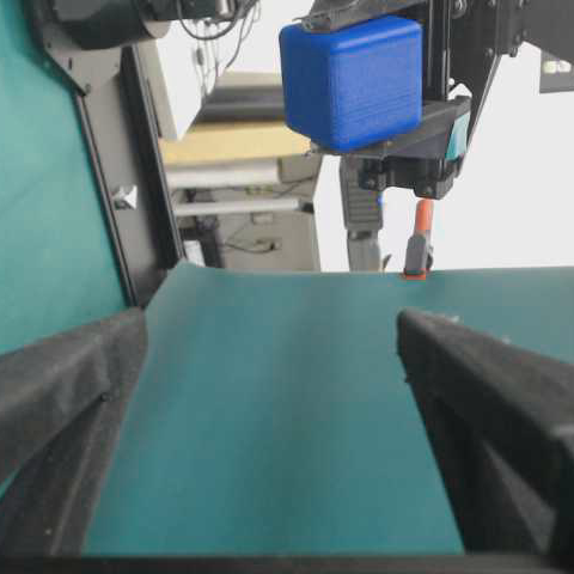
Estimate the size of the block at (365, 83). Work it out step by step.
True size ≈ 5.1 cm
Edge pixels: (283, 91), (423, 79)
Size in the image = sqrt((423 - 283)^2 + (91 - 79)^2) = 141 px
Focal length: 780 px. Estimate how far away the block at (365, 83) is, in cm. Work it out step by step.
Depth = focal length * true size / size in the image = 780 * 5.1 / 141 = 28.2 cm
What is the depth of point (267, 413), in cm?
67.4
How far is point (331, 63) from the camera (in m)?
0.262
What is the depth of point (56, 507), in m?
0.120
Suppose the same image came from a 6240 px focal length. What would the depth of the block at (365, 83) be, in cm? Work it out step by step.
Depth = focal length * true size / size in the image = 6240 * 5.1 / 141 = 225.7 cm
